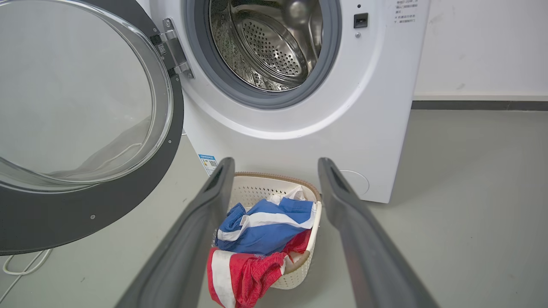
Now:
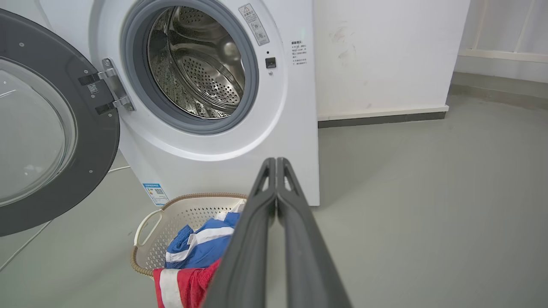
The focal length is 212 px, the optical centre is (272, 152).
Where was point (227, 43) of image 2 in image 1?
[295, 3]
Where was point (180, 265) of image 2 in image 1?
[231, 244]
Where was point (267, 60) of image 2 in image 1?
[356, 16]
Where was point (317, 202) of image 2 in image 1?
[387, 199]
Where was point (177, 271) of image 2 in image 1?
[230, 255]
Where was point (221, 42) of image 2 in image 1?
[287, 1]
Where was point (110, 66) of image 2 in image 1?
[171, 27]
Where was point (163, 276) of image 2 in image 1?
[216, 258]
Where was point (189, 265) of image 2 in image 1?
[240, 247]
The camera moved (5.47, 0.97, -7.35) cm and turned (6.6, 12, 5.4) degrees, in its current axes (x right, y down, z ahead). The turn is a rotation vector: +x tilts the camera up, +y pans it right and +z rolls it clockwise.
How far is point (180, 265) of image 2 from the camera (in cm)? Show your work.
Match in image 1: (231, 244)
Lens distortion: small
Corrected for the turn = (231, 244) rotated by (-6.6, -12, -5.4) degrees = (190, 288)
Parallax in y = 288 - 265 = 23 px
Pixels from centre = 288 - 152 = 136 px
Depth = (focal length * move down - pixels from centre * move ahead) / parallax = (212 * 0.97 - 136 * (-7.35)) / 23 = (205.64 - (-999.6)) / 23 = 1205.24 / 23 = 52.4 cm
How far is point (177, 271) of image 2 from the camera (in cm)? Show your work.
Match in image 1: (230, 255)
Lens distortion: small
Corrected for the turn = (230, 255) rotated by (-6.6, -12, -5.4) degrees = (189, 302)
Parallax in y = 302 - 271 = 31 px
Pixels from centre = 302 - 152 = 150 px
Depth = (focal length * move down - pixels from centre * move ahead) / parallax = (212 * 0.97 - 150 * (-7.35)) / 31 = (205.64 - (-1102.5)) / 31 = 1308.14 / 31 = 42.2 cm
